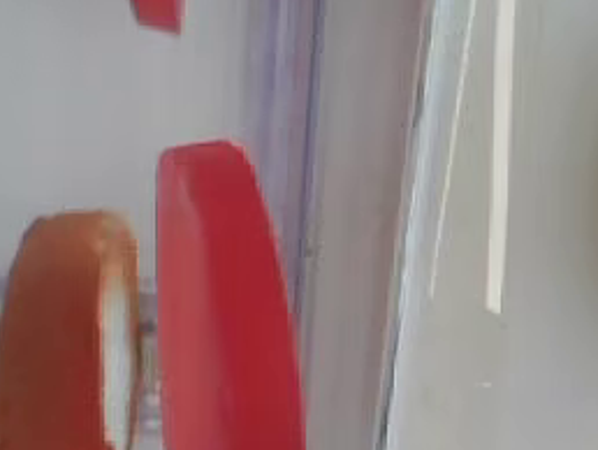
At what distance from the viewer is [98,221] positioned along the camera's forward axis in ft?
0.64

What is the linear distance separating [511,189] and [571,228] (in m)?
0.02

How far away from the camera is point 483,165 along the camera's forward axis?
247mm

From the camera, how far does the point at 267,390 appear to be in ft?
0.36

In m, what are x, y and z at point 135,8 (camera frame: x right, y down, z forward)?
(-0.024, -0.032, 0.171)

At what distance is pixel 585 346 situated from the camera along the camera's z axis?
0.26 m

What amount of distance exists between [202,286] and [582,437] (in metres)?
0.18

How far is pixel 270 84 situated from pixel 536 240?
6.8cm

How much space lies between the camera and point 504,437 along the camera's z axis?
0.877 feet

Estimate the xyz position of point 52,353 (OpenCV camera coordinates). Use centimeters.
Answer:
(-3.6, 1.9, 16.6)

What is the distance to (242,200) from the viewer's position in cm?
12.1

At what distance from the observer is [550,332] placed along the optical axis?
0.852 ft

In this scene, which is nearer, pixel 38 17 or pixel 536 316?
pixel 38 17

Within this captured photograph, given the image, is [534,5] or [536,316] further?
[536,316]

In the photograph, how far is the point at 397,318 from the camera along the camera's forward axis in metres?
0.26

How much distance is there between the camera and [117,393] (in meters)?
0.18

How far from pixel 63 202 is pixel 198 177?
12.6 cm

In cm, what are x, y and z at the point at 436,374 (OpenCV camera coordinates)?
(3.2, 3.4, 26.1)

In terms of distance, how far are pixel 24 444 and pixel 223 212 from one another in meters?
0.06
